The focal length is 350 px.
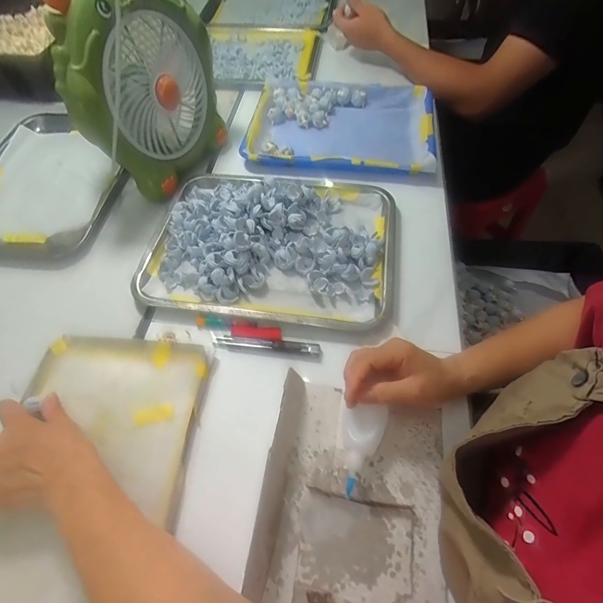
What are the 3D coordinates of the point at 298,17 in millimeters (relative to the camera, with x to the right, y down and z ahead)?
(-8, -772, 946)

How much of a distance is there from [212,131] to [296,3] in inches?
25.54

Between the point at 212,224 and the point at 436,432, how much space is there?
1.347 ft

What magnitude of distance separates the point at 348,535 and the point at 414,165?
514mm

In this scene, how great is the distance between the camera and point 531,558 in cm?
22.5

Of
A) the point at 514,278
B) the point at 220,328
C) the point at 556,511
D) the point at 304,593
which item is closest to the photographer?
the point at 556,511

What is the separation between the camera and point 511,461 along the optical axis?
0.271 metres

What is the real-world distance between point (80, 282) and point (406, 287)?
0.486m

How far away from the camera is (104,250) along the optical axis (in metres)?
0.558

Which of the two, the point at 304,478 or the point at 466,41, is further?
the point at 466,41

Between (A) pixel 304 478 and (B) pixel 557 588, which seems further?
(A) pixel 304 478

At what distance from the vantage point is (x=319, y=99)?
2.240 ft

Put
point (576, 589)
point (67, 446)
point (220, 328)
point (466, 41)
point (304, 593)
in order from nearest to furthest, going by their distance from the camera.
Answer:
point (576, 589), point (304, 593), point (67, 446), point (220, 328), point (466, 41)

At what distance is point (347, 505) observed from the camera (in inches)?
13.28

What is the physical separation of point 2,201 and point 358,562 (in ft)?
2.489

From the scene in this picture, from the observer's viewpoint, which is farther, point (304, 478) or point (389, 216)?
point (389, 216)

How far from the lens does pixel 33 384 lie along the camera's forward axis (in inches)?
16.22

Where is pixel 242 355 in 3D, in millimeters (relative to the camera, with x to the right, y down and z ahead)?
(-72, 67, 428)

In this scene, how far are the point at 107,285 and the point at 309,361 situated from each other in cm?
34.8

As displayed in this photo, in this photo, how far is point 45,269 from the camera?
1.735 feet

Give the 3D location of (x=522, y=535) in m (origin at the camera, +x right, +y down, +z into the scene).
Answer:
(0.150, 0.159, 0.236)

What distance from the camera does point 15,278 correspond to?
51.6cm

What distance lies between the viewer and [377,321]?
437 millimetres
